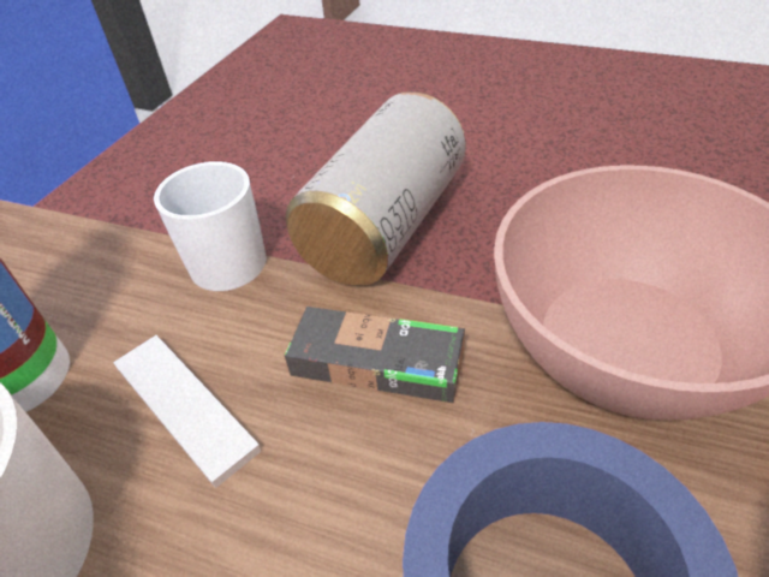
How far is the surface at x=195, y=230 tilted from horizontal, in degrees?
89
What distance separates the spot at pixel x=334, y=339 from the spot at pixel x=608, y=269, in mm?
160
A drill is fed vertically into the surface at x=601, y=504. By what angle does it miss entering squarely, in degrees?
90
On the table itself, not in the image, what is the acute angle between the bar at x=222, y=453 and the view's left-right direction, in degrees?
46
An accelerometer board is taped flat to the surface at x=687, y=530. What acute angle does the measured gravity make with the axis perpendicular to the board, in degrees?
0
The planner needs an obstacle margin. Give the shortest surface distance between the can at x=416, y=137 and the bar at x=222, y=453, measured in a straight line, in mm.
90
